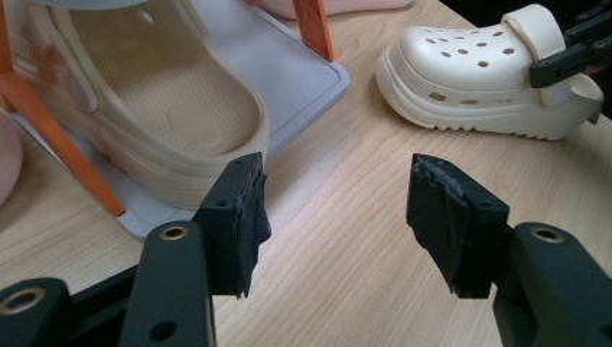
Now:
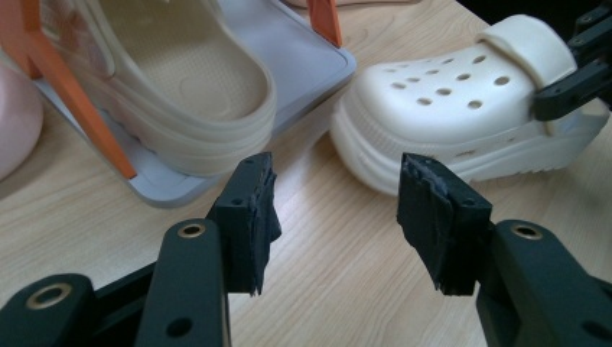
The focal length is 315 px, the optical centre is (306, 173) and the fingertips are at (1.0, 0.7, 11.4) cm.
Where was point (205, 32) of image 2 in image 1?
[192, 55]
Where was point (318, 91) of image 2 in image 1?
[312, 109]
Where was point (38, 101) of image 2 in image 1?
[15, 138]
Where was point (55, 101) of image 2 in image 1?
[34, 135]
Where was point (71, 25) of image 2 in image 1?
[48, 59]
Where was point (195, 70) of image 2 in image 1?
[183, 96]
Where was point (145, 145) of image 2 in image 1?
[132, 178]
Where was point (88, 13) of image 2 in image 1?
[66, 48]
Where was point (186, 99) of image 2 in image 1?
[175, 128]
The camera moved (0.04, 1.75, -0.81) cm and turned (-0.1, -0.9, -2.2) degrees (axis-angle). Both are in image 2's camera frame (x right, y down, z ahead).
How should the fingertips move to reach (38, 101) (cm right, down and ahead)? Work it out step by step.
In image 1: (15, 138)
Lens distortion: small
Without the rotation = (15, 138) rotated by (0.1, 0.9, 2.2) degrees = (26, 127)
Shift in y = 127 - 101 = 26 px
Pixels from centre = 127 - 173 = -46 px
Depth = (focal length × move down - pixels from centre × move ahead) / shift = (315 × 1.75 - (-46) × (-0.81)) / 26 = (551.25 - 37.26) / 26 = 513.99 / 26 = 19.8 cm
Right of the camera ≈ -17.1 cm
Down from the camera ≈ -4.6 cm
Offset = (right, down, depth) - fingertips = (-17.1, -4.6, 19.8) - (1.0, 0.7, 11.4) = (-18.1, -5.3, 8.4) cm
Would closing now pinch that exact spot? no
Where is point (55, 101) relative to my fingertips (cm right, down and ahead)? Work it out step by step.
In image 1: (34, 135)
Lens distortion: small
Without the rotation = (34, 135) rotated by (0.1, 0.9, 2.2) degrees = (44, 125)
Shift in y = 125 - 101 = 24 px
Pixels from centre = 125 - 173 = -48 px
Depth = (focal length × move down - pixels from centre × move ahead) / shift = (315 × 1.75 - (-48) × (-0.81)) / 24 = (551.25 - 38.88) / 24 = 512.37 / 24 = 21.3 cm
Right of the camera ≈ -17.2 cm
Down from the camera ≈ -4.9 cm
Offset = (right, down, depth) - fingertips = (-17.2, -4.9, 21.3) - (1.0, 0.7, 11.4) = (-18.2, -5.6, 9.9) cm
Would closing now pinch that exact spot? no
